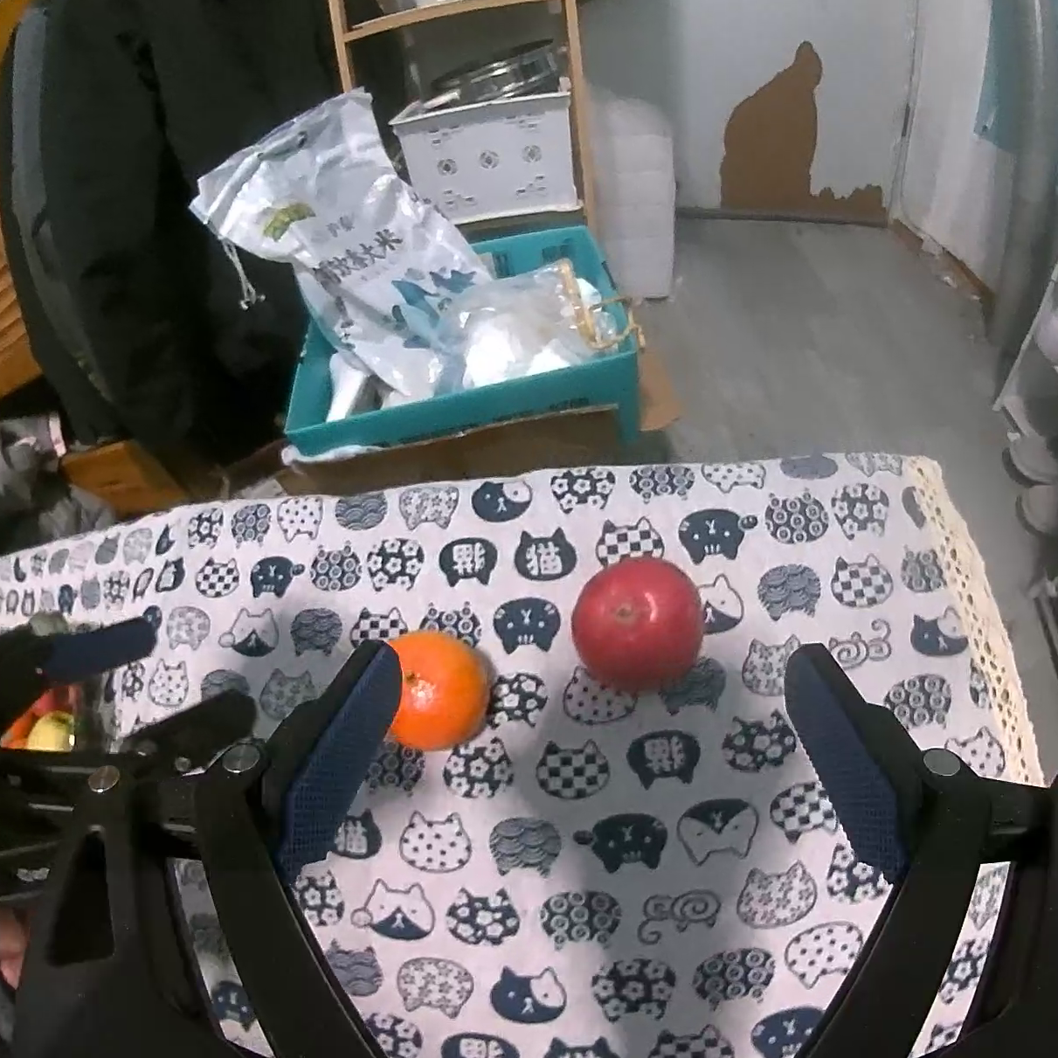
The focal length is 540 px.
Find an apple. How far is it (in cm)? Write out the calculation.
Position in the image: (636, 624)
Opposite edges: (638, 557), (638, 692)
Size in the image = 692 - 557 = 135 px
Physical size: about 7.0 cm
Depth = focal length * physical size / size in the image = 540 * 7.0 / 135 = 28.0 cm
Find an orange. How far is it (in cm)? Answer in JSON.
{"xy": [439, 689], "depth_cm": 25.4}
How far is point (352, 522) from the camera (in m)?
0.349
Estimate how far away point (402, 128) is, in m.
0.502
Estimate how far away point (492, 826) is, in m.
0.255
